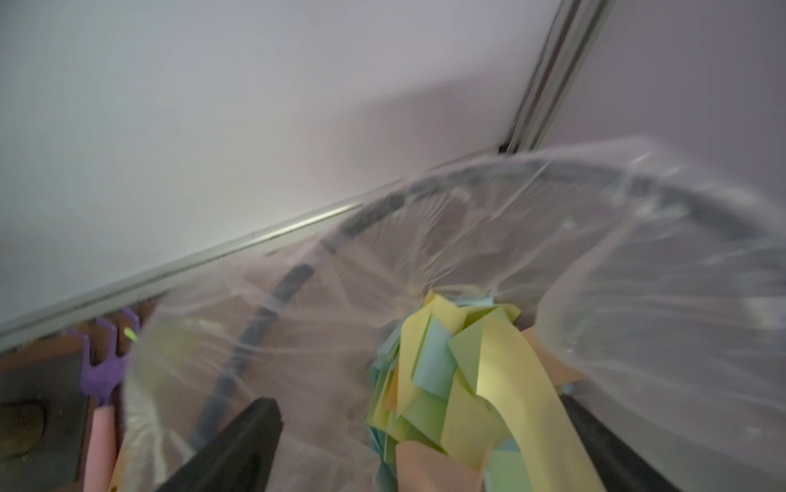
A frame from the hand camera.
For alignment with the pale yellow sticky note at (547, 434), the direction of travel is right.
